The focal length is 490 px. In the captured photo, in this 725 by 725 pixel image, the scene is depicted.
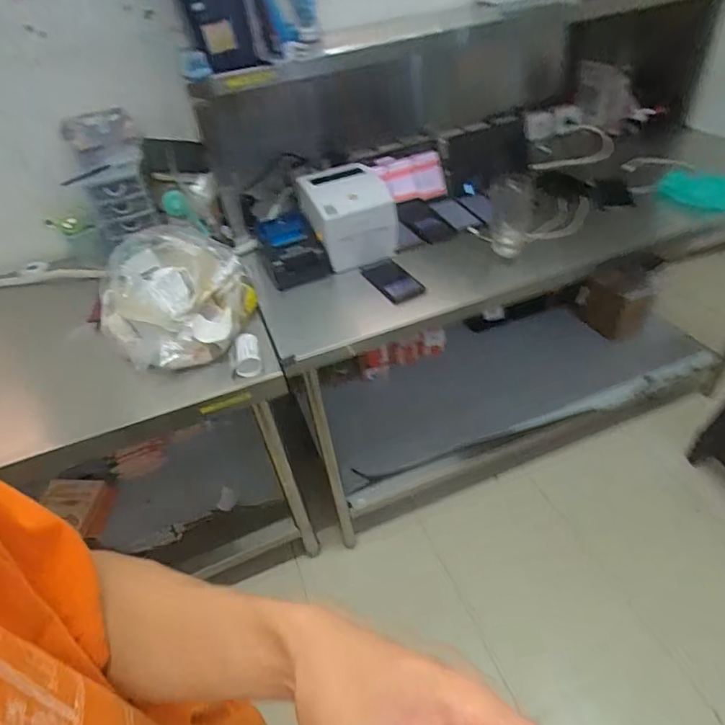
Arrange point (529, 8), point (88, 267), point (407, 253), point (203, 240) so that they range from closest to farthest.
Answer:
1. point (203, 240)
2. point (407, 253)
3. point (88, 267)
4. point (529, 8)

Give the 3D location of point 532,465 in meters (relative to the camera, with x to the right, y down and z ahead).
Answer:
(0.589, 0.355, 1.692)

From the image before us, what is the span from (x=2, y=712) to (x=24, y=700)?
0.042 ft

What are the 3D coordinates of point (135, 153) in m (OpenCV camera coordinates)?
(-0.563, -0.519, 1.213)

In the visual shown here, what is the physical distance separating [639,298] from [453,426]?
0.826 meters

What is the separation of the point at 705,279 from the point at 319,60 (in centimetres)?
141.2

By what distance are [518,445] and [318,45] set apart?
1.259 metres

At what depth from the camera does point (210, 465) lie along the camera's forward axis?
1.501 meters

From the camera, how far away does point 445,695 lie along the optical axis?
205 millimetres

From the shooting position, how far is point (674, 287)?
5.536 ft

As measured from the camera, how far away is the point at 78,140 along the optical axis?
1.203m

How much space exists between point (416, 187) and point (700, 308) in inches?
42.38

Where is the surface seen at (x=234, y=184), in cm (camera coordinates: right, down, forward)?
(-35.9, -49.9, 137.5)

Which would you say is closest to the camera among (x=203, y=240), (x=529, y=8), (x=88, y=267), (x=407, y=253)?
(x=203, y=240)

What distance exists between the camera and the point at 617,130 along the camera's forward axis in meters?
1.728

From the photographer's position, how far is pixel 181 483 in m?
1.482

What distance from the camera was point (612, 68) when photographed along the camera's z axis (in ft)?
5.198

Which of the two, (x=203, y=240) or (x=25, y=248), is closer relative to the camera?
(x=203, y=240)

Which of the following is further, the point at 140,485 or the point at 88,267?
the point at 140,485

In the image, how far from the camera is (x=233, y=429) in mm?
1575

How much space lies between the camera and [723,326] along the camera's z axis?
163.5 cm

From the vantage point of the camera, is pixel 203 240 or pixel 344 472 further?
pixel 344 472

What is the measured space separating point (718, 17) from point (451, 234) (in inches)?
44.10
